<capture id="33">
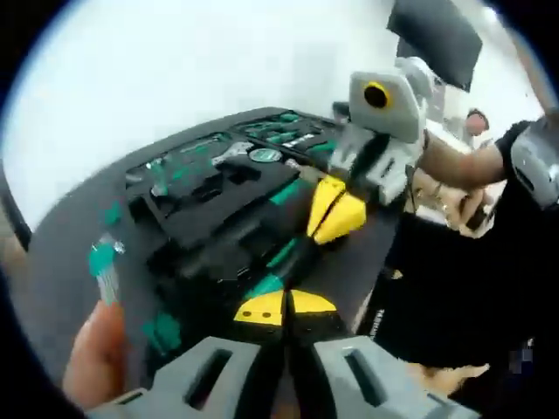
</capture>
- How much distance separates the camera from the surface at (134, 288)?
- Estimated at 115 mm.
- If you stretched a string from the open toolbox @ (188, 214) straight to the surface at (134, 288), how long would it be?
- Around 104 mm.
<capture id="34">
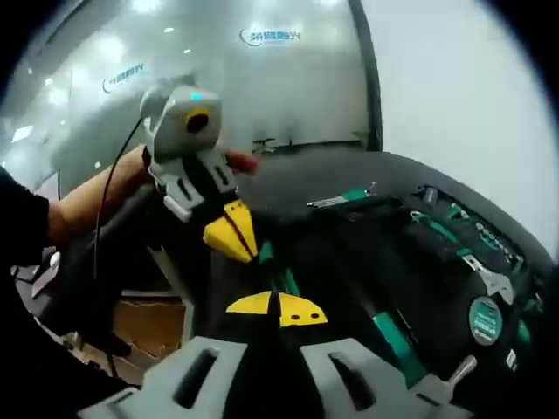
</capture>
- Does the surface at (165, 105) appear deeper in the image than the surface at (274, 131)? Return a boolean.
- False
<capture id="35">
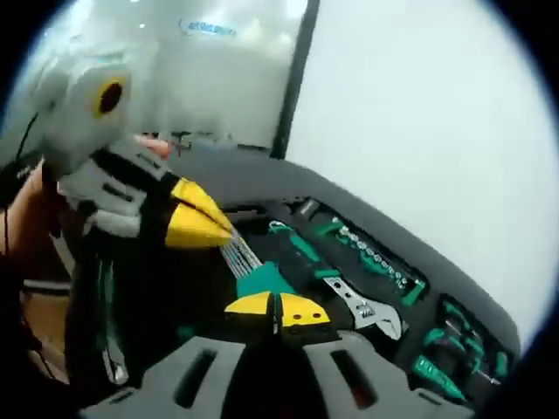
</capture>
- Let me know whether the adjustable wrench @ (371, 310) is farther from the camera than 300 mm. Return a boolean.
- False
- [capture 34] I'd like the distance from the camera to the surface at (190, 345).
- Approximately 49 mm.
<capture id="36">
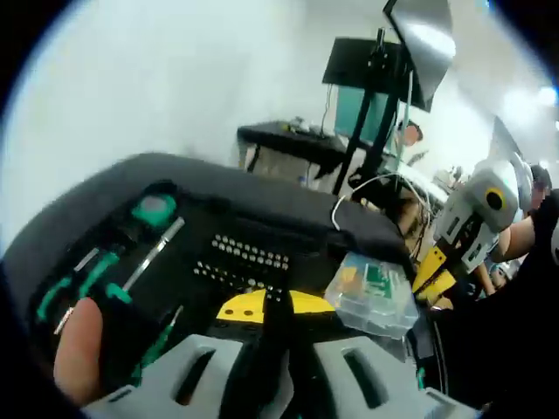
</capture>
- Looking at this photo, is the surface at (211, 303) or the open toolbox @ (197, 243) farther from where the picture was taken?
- I think the open toolbox @ (197, 243).
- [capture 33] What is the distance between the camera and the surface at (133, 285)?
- 118 mm, roughly.
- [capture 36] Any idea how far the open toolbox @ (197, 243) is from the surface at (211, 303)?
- 65 mm or so.
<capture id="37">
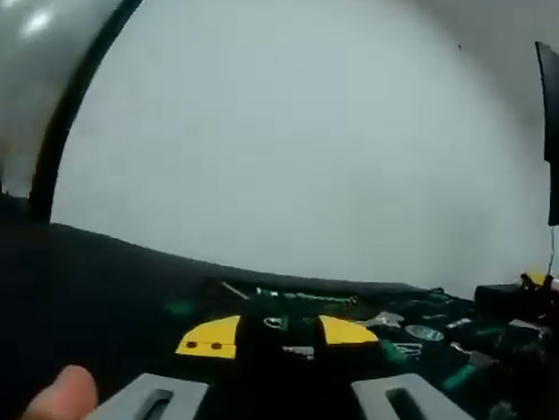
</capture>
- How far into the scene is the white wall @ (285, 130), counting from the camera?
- Maybe 661 mm.
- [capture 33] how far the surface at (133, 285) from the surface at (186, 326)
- Looks like 70 mm.
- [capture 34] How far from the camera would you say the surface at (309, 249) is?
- Close to 185 mm.
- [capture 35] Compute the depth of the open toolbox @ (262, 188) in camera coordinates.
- It's about 384 mm away.
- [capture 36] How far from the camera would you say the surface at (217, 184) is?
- That's 305 mm.
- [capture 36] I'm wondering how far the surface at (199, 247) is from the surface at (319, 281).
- It comes to 115 mm.
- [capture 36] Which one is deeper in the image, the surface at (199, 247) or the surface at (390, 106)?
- The more distant is the surface at (390, 106).
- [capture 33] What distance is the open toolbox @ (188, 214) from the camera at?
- Looks like 190 mm.
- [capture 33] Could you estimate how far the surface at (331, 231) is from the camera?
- The surface at (331, 231) sits about 141 mm away.
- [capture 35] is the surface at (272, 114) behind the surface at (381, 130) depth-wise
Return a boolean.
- True
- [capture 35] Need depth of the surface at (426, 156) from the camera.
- I'd estimate 367 mm.
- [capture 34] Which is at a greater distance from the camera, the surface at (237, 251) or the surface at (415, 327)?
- It's the surface at (237, 251).
